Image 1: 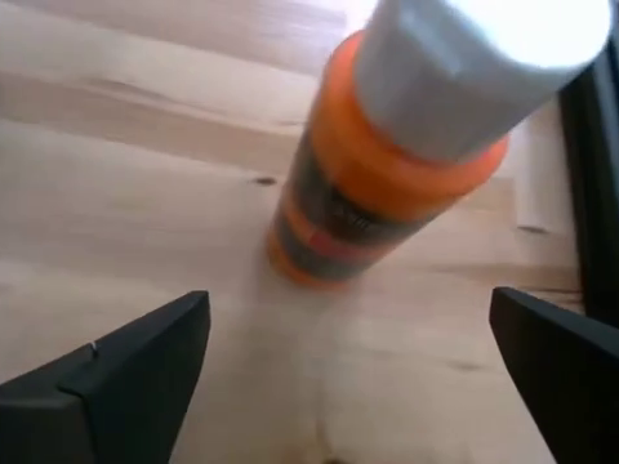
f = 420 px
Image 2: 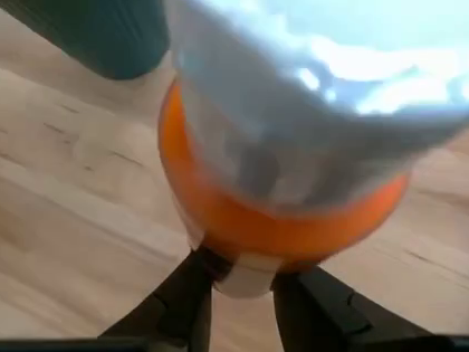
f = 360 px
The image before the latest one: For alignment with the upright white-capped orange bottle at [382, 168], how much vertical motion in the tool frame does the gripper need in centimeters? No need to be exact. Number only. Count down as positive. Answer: -4
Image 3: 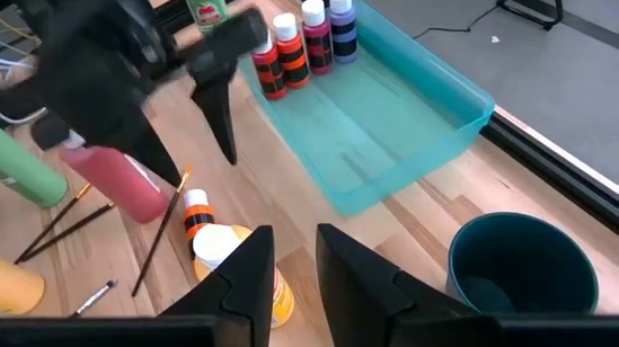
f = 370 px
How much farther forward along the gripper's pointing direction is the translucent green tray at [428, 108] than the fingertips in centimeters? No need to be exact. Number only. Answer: 34
